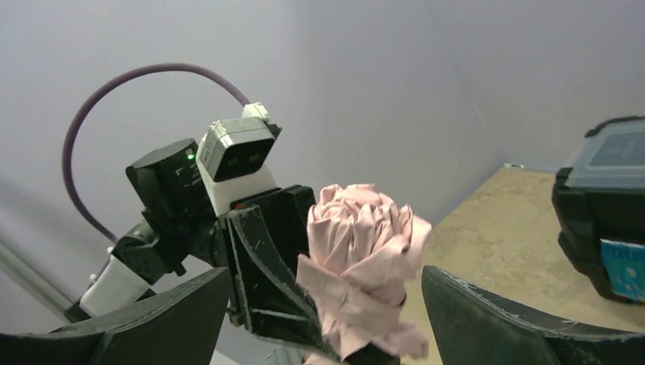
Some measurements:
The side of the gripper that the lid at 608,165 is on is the right.
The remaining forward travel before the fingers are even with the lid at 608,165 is 231 mm.
